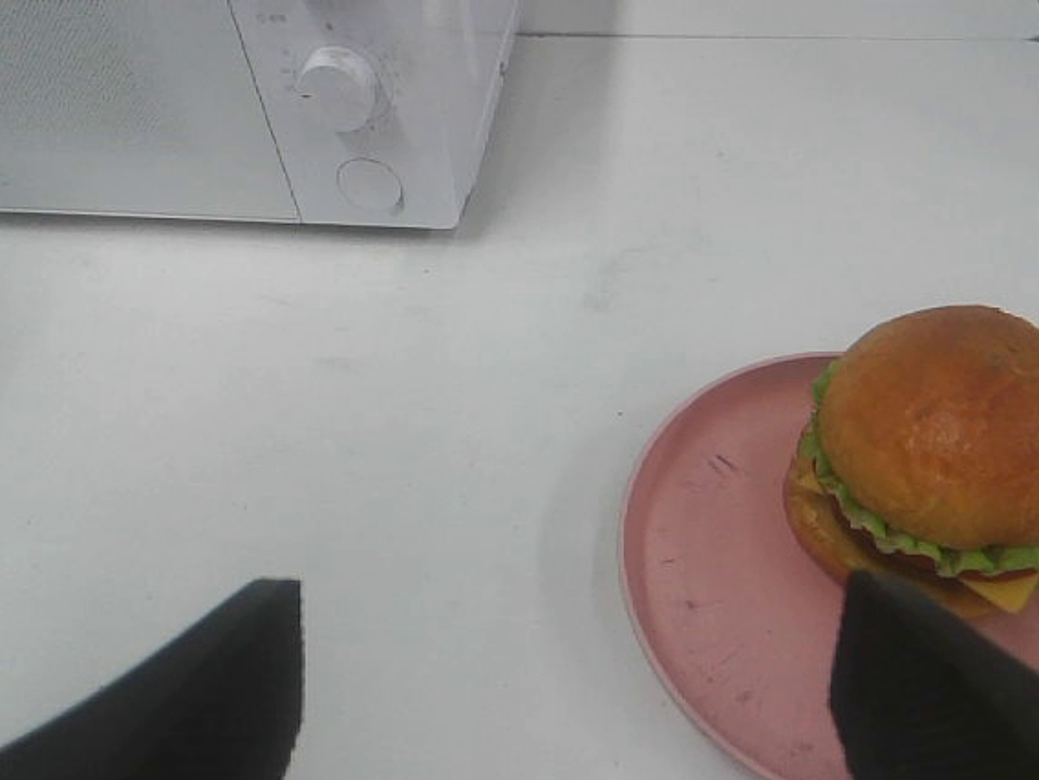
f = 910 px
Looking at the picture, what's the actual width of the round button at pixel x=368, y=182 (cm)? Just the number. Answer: 3.5
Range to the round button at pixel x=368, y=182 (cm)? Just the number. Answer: 49.9
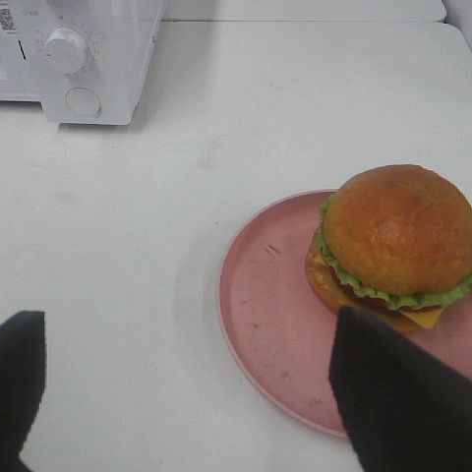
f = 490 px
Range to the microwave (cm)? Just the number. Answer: 44.3
